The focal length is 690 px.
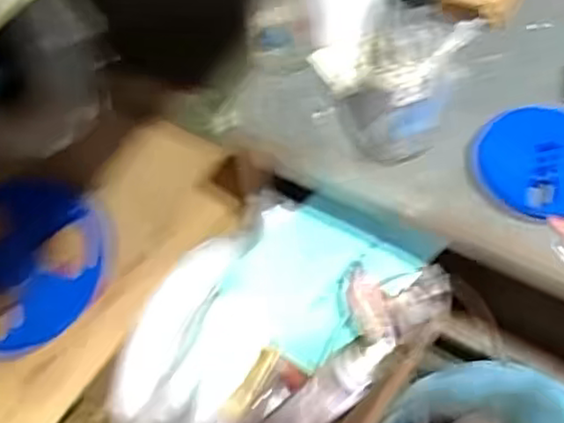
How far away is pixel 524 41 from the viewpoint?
3.290 ft

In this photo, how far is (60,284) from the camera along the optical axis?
1114mm

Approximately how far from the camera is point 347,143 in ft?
3.139

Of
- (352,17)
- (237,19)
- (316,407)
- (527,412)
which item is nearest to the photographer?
(316,407)

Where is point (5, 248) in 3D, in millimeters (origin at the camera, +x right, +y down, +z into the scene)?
(-494, 66, 1244)

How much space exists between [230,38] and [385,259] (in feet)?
3.230

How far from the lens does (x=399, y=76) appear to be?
81.2 centimetres

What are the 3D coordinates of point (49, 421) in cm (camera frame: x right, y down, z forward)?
(-34.8, 31.5, 104.8)

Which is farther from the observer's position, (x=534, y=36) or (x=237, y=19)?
(x=237, y=19)

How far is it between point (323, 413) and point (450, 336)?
0.316 meters

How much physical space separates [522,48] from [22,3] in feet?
2.295

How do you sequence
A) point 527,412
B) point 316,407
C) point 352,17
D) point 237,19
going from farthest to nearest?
point 237,19 > point 527,412 > point 352,17 > point 316,407

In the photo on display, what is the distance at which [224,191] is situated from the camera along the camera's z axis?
1.207 metres

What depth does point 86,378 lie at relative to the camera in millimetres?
1073

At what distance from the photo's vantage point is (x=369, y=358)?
88.6 centimetres

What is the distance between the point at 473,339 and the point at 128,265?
0.599 m

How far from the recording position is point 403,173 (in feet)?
2.983

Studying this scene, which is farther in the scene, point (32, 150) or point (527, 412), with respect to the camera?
point (527, 412)

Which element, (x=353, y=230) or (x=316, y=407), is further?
(x=353, y=230)

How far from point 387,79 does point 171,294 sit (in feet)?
1.442

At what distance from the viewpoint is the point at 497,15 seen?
101.9cm

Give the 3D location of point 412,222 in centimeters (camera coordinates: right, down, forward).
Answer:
(17.1, 1.4, 90.8)

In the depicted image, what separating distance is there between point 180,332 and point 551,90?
62.0 cm
